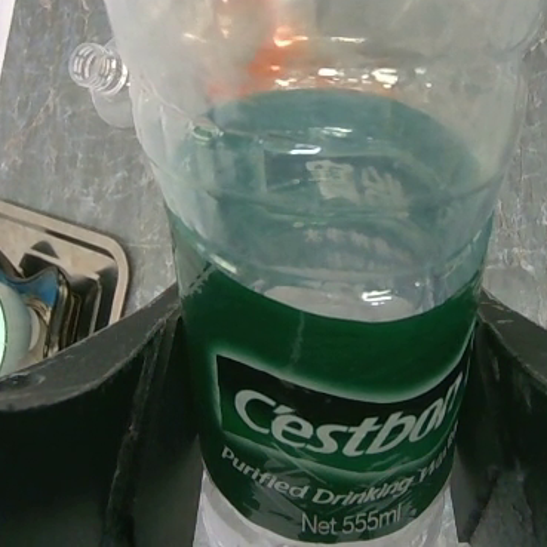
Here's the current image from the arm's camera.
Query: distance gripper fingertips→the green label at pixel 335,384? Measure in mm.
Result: Around 70 mm
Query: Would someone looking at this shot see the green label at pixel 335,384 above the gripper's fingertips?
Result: No
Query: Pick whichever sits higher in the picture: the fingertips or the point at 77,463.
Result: The fingertips
